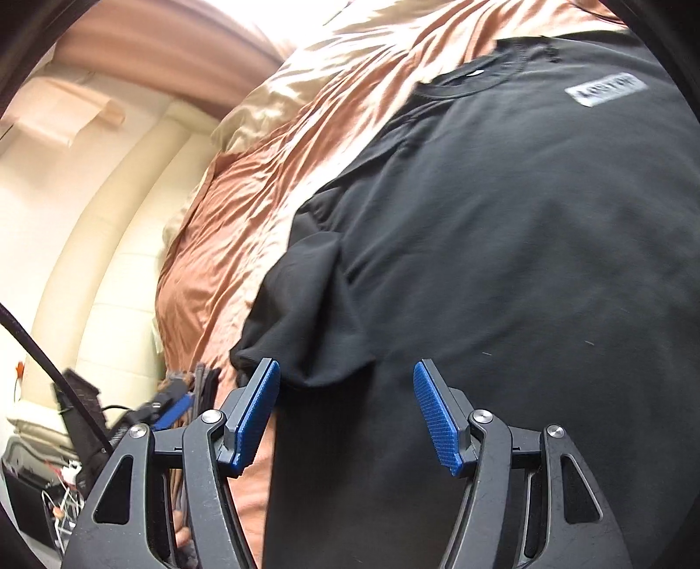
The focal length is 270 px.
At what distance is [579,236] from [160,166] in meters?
1.584

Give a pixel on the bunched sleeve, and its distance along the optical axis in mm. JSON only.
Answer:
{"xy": [306, 315], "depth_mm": 220}

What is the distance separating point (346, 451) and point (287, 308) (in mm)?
124

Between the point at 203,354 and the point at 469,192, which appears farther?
the point at 203,354

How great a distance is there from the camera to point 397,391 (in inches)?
6.58

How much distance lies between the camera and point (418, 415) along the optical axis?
15.1cm

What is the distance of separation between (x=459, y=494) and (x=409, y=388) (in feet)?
0.250

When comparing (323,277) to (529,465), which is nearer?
(529,465)

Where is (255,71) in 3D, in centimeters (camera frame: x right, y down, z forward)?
(-47.0, -114.2, 98.0)

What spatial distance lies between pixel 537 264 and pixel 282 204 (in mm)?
478

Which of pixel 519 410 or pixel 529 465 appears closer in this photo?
pixel 529 465

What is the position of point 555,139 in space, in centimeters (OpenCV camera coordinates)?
(16.5, -12.5, 14.3)

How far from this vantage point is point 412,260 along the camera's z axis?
0.209 metres

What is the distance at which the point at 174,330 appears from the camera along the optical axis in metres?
0.597

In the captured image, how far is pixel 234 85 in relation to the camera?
1.041m

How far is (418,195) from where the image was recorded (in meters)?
0.235

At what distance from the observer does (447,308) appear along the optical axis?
0.553 ft

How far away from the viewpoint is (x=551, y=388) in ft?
0.327
